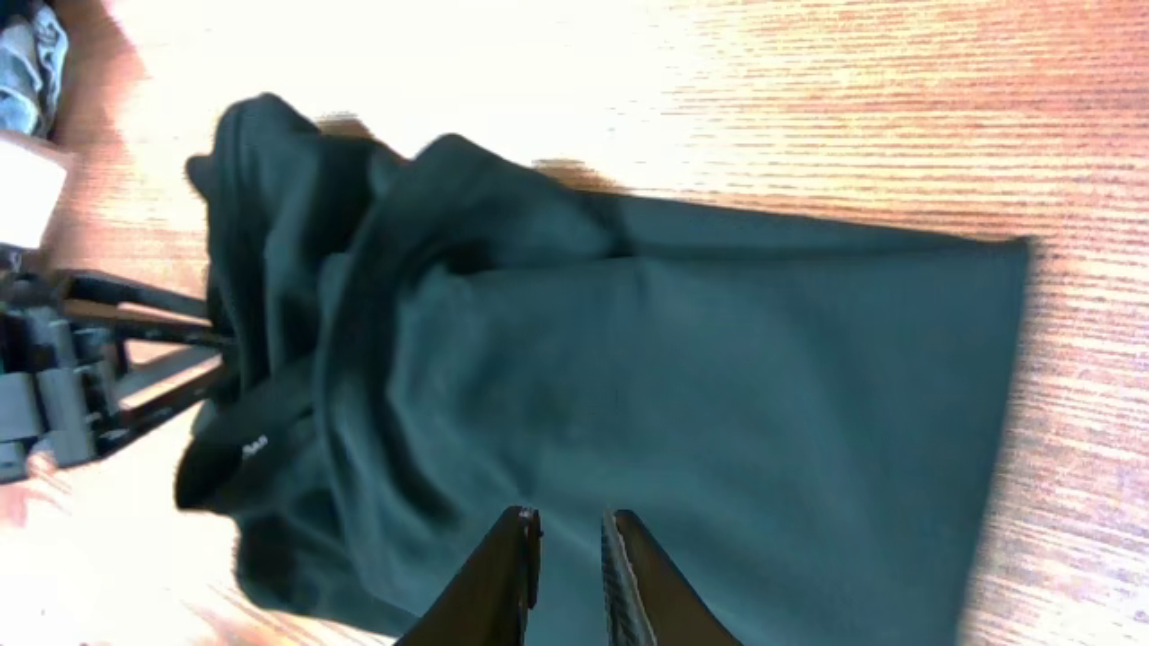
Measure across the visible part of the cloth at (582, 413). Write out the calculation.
Actual span ≈ 30.8 cm
Edge pixels: (237, 347), (988, 491)
Span in the image = √((988 - 237)² + (491 - 347)²) = 765 px
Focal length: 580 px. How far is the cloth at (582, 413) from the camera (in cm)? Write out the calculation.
Depth = focal length · actual span / span in the image = 580 · 30.8 / 765 = 23.4 cm
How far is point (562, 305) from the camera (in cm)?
22.2
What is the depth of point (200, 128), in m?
0.317
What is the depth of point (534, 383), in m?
0.233
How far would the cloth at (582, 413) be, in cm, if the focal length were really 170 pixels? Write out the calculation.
Depth = focal length · actual span / span in the image = 170 · 30.8 / 765 = 6.8 cm
